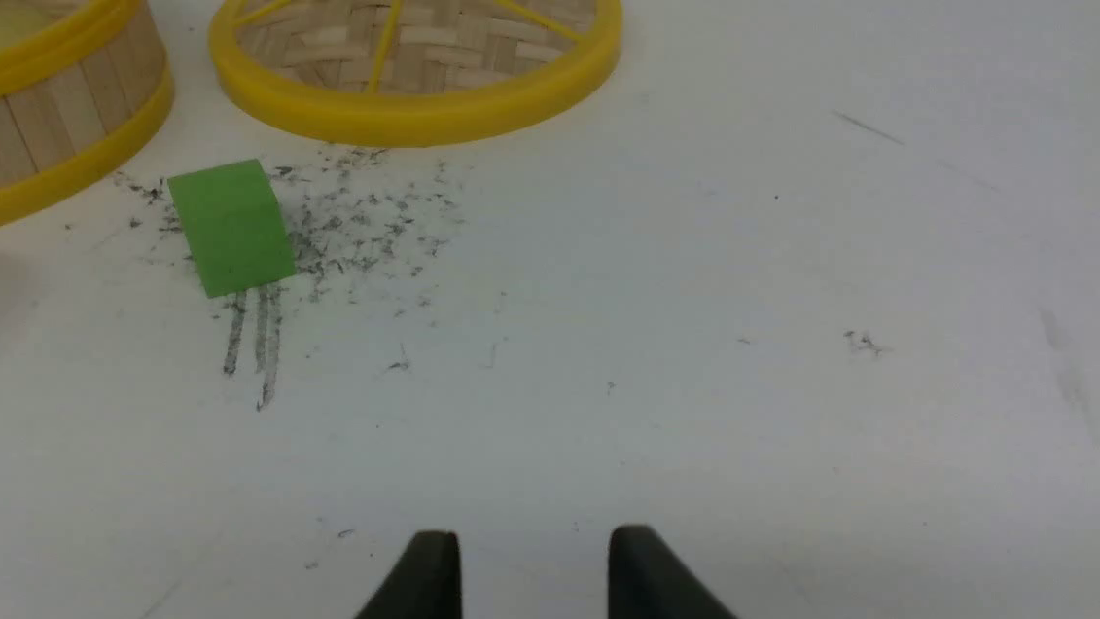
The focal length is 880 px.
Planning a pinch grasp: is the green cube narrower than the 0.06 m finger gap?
yes
